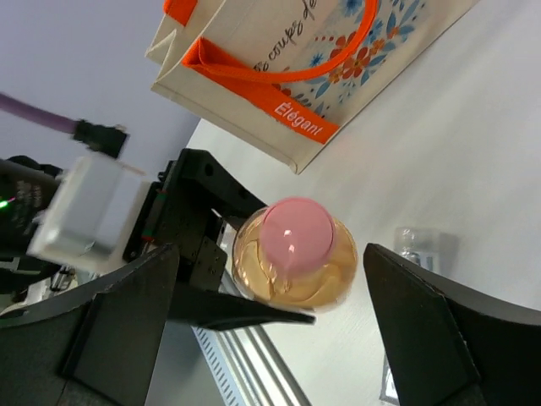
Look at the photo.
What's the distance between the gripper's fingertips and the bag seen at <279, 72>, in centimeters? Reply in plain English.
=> 30.5 cm in a straight line.
